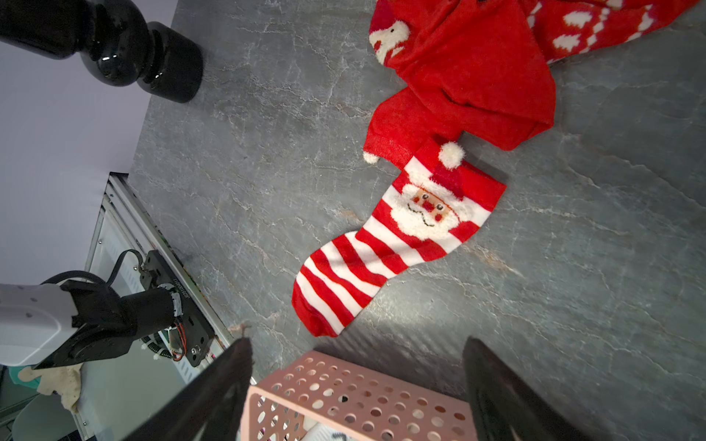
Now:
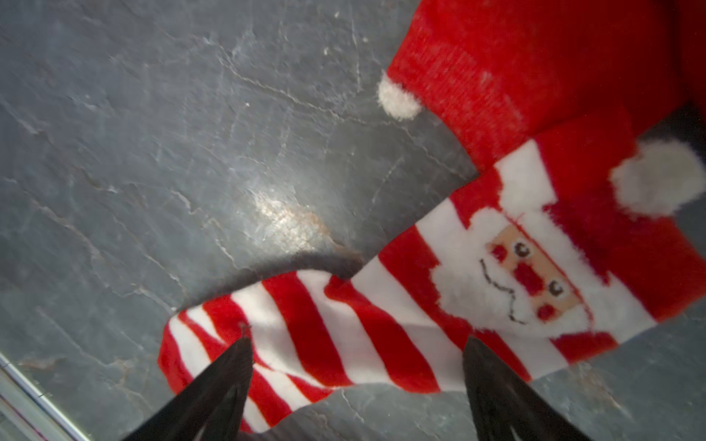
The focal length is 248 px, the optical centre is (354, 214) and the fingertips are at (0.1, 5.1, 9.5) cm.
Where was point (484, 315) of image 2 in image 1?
[416, 226]
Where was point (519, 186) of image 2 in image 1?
[415, 172]
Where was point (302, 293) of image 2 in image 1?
[347, 242]
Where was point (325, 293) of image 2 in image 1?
[355, 239]
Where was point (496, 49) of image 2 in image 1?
[390, 132]
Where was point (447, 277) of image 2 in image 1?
[397, 214]
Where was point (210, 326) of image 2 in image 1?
[313, 265]
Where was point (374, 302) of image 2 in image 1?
[375, 237]
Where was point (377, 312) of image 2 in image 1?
[377, 242]
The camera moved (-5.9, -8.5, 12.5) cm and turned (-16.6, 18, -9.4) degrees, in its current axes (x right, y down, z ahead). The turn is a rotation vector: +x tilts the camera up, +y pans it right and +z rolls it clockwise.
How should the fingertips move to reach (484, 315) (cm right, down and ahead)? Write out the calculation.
Match in image 1: (416, 226)
Lens distortion: small
Corrected for the turn = (416, 226) rotated by (16.6, -18, 9.4) degrees = (340, 157)
Shift in y = 157 - 315 = -158 px
Pixels from centre = 157 - 214 = -57 px
Depth = (focal length * move down - pixels from centre * move ahead) / shift = (248 * (-8.5) - (-57) * 12.5) / (-158) = (-2108 - (-712.5)) / (-158) = -1395.5 / (-158) = 8.8 cm
Right of the camera ≈ 4.7 cm
Down from the camera ≈ 3.4 cm
From the fingertips = (right, down, depth) - fingertips = (4.7, 3.4, 8.8) - (0.1, 5.1, 9.5) = (4.6, -1.7, -0.7) cm
Would the fingertips close on that exact spot? no
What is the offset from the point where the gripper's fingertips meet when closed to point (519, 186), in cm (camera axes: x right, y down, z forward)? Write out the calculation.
Match in image 1: (415, 172)
Lens distortion: small
Corrected for the turn = (415, 172) rotated by (16.6, -18, 9.4) degrees = (350, 100)
Shift in x = 350 - 519 = -169 px
Pixels from centre = 350 - 354 = -4 px
Depth = (focal length * move right - pixels from centre * move ahead) / shift = (248 * (-5.9) - (-4) * 12.5) / (-169) = (-1463.2 - (-50)) / (-169) = -1413.2 / (-169) = 8.4 cm
Right of the camera = (x - centre x) * depth / focal length = (519 - 354) * 8.4 / 248 = 5.6 cm
Down from the camera = (y - centre y) * depth / focal length = (186 - 214) * 8.4 / 248 = -0.9 cm
From the fingertips = (right, down, depth) - fingertips = (5.6, -0.9, 8.4) - (0.1, 5.1, 9.5) = (5.5, -6.0, -1.1) cm
Would the fingertips close on that exact spot? no
